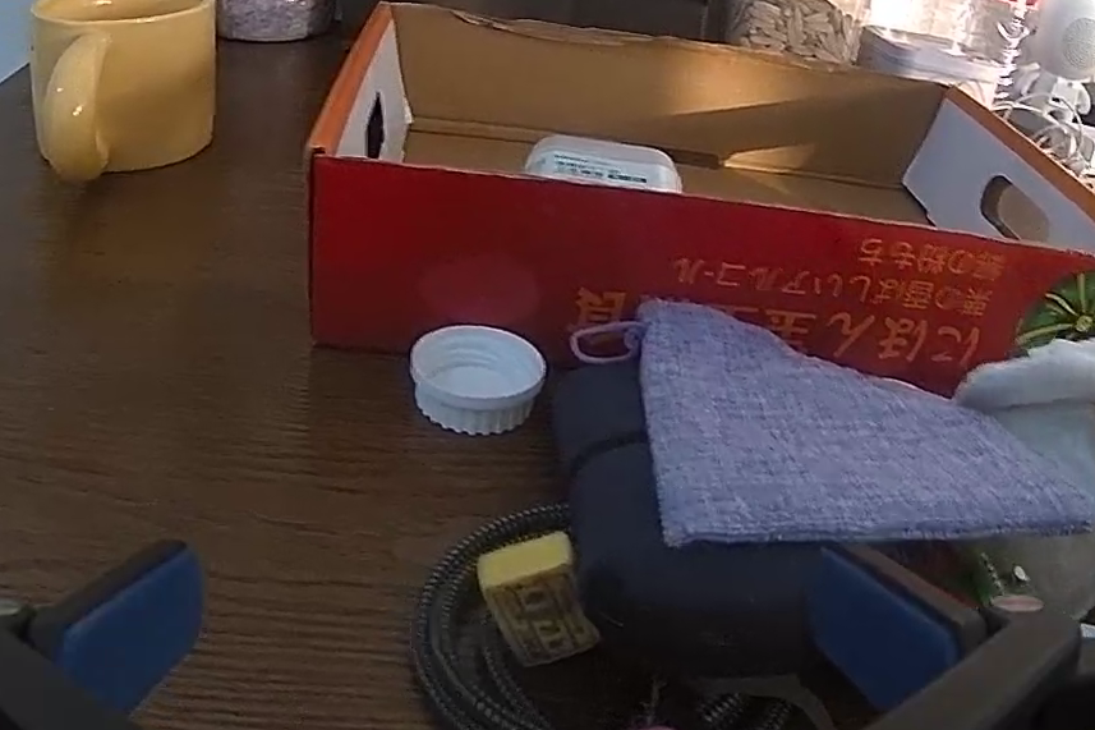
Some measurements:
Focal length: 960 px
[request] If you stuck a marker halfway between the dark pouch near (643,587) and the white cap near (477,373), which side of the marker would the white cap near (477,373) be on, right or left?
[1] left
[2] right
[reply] [1] left
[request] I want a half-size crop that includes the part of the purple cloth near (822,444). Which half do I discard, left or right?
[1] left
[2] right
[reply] [1] left
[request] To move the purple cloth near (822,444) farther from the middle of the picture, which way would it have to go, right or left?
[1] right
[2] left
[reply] [1] right
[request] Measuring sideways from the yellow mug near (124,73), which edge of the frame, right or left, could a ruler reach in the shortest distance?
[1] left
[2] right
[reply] [1] left
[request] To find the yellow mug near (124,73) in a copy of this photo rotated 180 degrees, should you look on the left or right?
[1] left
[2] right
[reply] [2] right
